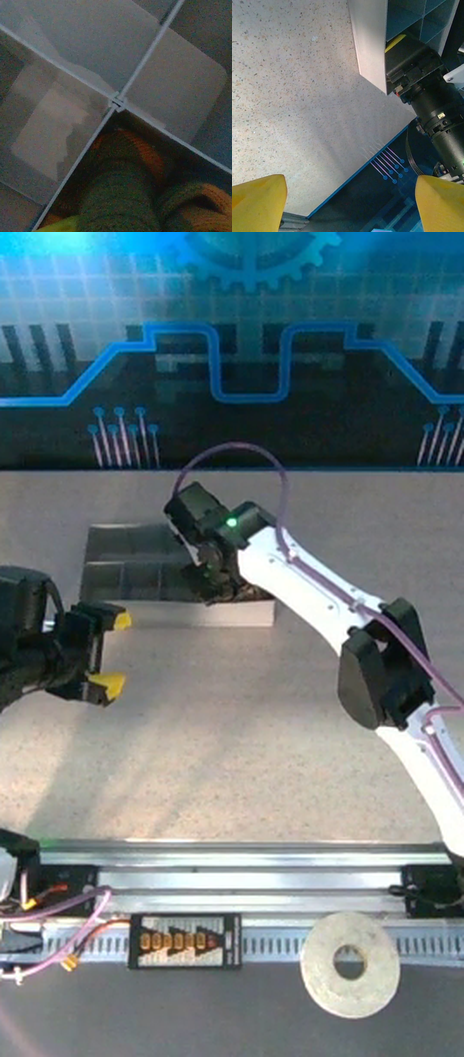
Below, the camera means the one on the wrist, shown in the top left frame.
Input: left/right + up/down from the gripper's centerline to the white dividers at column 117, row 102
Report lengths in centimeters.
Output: 0.3 centimeters left and 4.7 centimeters up in the gripper frame.
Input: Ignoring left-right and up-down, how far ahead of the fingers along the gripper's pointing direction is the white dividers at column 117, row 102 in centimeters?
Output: Close to 1.6 centimeters.
